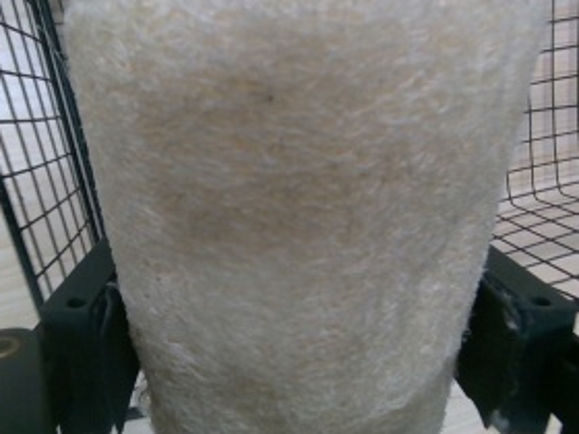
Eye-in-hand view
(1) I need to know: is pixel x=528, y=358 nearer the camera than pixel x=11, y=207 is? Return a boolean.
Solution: True
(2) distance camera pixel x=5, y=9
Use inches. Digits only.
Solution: 6.3
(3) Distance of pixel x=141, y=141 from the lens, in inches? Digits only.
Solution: 1.8
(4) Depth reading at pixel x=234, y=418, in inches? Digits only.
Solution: 2.5
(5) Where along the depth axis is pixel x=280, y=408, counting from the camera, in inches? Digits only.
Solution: 2.4
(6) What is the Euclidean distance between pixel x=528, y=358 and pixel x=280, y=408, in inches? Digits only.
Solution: 1.6
